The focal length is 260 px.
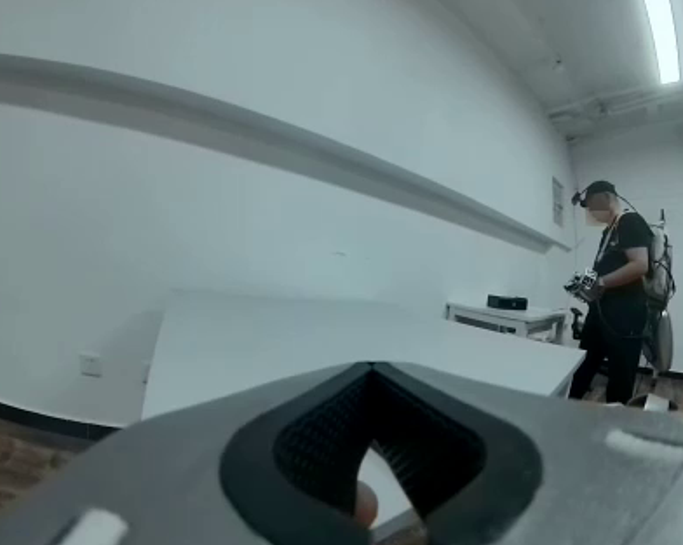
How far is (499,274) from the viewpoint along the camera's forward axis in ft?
6.493

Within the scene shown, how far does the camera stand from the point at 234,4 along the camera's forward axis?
0.757 meters

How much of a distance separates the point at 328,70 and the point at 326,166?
464 mm

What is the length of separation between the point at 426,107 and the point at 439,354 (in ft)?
4.527

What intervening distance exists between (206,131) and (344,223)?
74.9 centimetres

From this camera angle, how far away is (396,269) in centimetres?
145.0

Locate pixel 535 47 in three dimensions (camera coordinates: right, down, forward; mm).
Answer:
(1721, -1958, 1443)

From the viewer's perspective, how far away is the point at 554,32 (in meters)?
1.304

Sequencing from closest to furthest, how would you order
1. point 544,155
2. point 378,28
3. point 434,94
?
point 378,28, point 434,94, point 544,155

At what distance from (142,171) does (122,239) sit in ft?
0.879

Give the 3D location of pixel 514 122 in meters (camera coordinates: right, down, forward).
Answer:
(1.541, -1.301, 1.800)

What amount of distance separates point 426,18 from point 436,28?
11.0 cm

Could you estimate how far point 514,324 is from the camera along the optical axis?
4.116 ft

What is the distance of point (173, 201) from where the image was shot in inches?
36.10

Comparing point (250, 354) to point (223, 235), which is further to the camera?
point (223, 235)

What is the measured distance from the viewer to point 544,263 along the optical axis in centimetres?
247.2

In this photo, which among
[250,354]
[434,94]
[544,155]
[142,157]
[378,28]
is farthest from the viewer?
[544,155]

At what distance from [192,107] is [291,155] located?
0.475 metres

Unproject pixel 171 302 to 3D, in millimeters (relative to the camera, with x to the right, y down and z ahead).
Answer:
(-497, 98, 718)

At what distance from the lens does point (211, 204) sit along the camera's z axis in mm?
987

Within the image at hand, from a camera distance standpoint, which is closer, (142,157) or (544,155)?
(142,157)

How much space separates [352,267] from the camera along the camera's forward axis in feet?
4.332

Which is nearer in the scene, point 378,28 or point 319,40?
point 319,40
